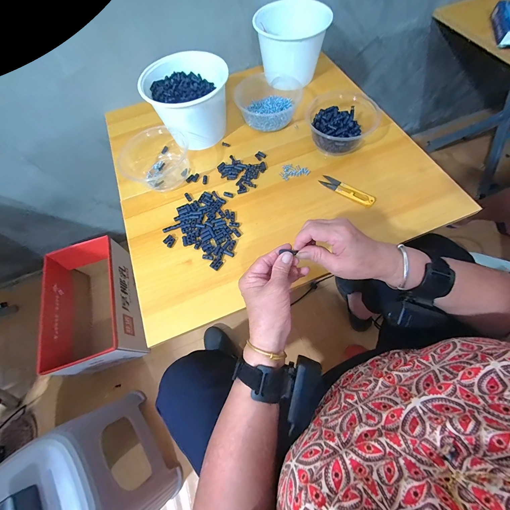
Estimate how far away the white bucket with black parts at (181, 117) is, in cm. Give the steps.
Edge pixels: (191, 50), (191, 150)
Real size ≈ 20.5 cm
Apparent size = 150 - 50 = 100 px
Focal length ≈ 240 px
Depth = focal length * real size / apparent size = 240 * 20.5 / 100 = 49.2 cm
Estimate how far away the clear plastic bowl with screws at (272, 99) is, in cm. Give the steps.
Edge pixels: (233, 97), (302, 97)
Real size ≈ 15.4 cm
Apparent size = 302 - 233 = 69 px
Depth = focal length * real size / apparent size = 240 * 15.4 / 69 = 53.6 cm
